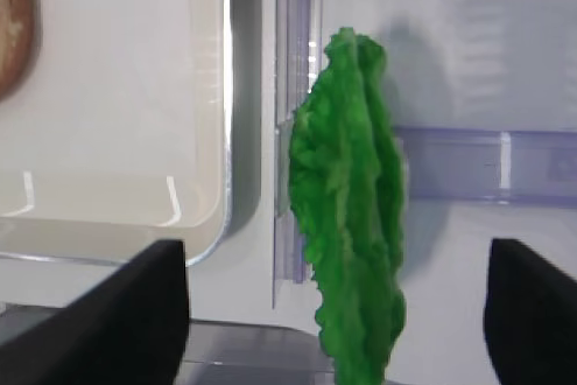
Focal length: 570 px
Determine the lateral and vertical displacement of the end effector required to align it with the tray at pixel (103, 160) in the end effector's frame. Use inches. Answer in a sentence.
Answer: The sideways and vertical offset from the gripper's axis to the tray at pixel (103, 160) is 4.3 inches left and 1.3 inches down.
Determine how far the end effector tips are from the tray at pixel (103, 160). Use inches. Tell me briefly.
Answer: Around 7.4 inches, I'd say.
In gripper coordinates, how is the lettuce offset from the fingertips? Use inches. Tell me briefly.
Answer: Estimate: 0.1 inches right, 0.4 inches up and 0.9 inches forward.
